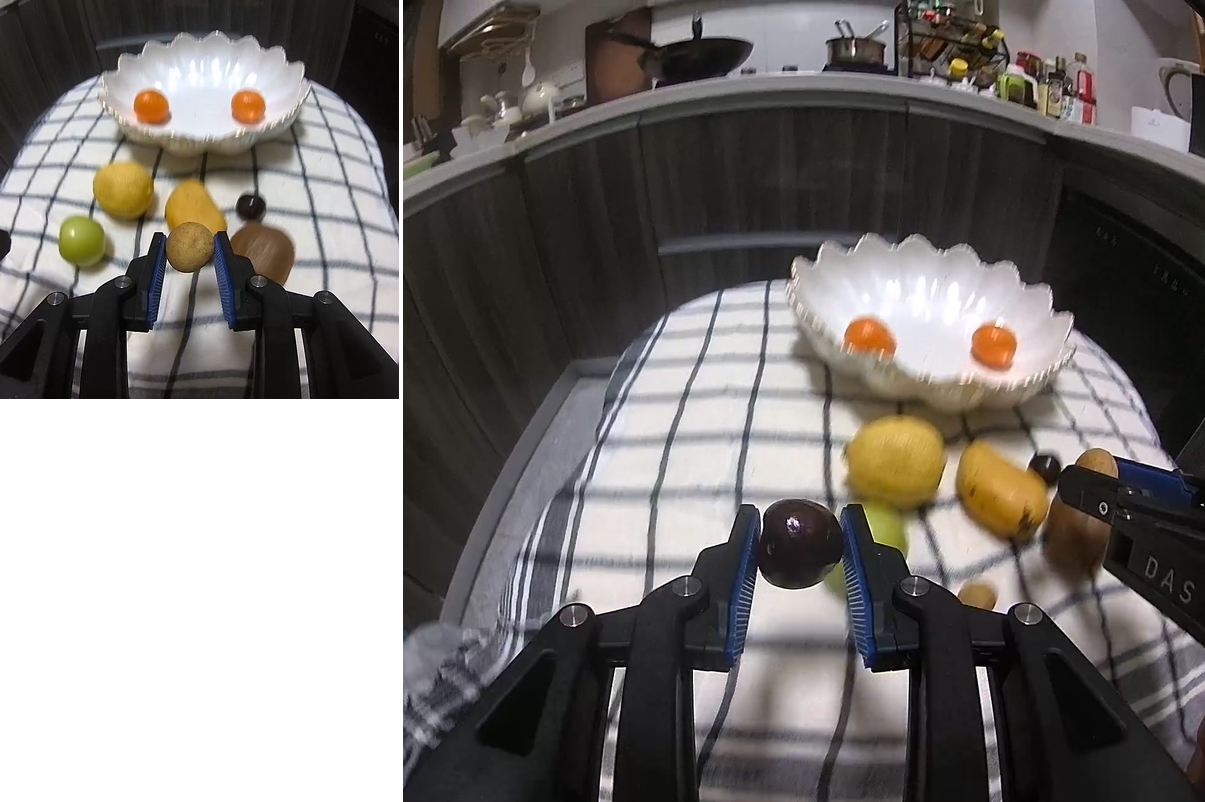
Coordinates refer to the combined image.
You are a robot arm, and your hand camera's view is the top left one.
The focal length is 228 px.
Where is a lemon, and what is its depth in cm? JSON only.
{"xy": [123, 190], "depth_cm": 19.3}
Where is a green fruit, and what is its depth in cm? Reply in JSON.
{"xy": [81, 245], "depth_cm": 16.9}
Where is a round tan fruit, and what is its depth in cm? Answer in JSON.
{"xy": [190, 247], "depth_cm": 10.5}
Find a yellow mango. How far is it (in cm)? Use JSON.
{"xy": [191, 207], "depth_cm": 19.1}
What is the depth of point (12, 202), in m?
0.243
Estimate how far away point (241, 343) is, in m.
0.145
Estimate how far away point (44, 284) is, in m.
0.178
